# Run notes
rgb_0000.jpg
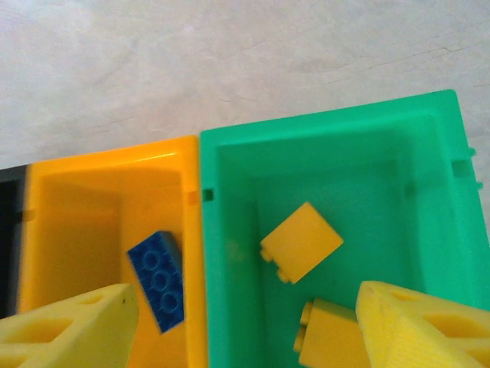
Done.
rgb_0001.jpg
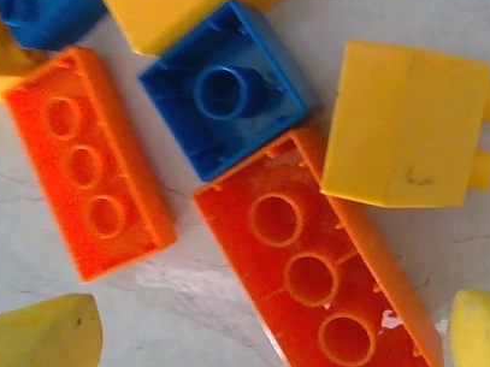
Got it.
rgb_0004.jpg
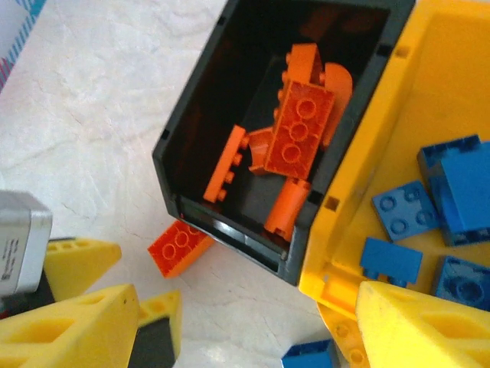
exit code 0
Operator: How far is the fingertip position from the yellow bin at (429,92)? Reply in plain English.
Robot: The Euclidean distance from the gripper fingertips to the yellow bin at (429,92) is 0.205 metres.
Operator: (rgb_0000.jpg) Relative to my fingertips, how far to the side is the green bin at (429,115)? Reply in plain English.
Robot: To line the gripper up with the green bin at (429,115), it needs to move 0.079 metres to the right.
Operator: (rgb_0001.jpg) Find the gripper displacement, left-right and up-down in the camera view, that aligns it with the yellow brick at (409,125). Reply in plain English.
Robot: The alignment correction needed for the yellow brick at (409,125) in the end effector's frame is 0.026 metres to the right and 0.034 metres up.
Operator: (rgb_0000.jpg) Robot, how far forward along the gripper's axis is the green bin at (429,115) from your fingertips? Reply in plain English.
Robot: In the gripper's forward direction, the gap from the tips to the green bin at (429,115) measures 0.061 metres.
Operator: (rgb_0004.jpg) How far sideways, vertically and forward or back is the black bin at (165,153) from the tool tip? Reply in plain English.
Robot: The move that takes the tool tip to the black bin at (165,153), in its own frame, is 0.055 metres to the left, 0.000 metres up and 0.128 metres forward.
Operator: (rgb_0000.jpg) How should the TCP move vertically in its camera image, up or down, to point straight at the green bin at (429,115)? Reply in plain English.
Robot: To point straight at the green bin at (429,115), the robot's hand shifts in its camera picture up.
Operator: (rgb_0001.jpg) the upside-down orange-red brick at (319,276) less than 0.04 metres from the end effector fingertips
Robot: Yes.
